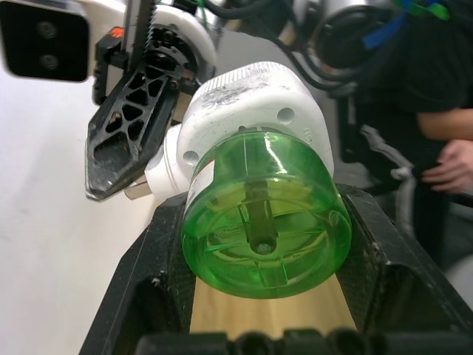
the green bottle located at (267, 227) est. width: 38 millimeters.
